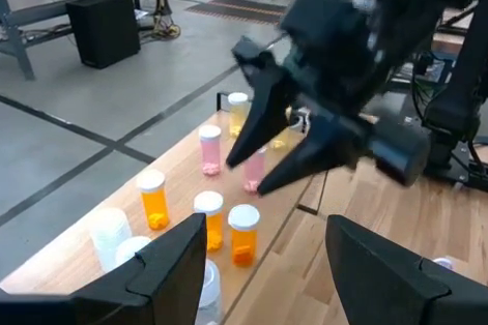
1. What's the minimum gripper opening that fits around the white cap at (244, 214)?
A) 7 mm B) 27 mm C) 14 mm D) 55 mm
B)
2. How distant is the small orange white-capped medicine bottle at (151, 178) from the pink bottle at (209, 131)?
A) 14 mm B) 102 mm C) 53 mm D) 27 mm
B)
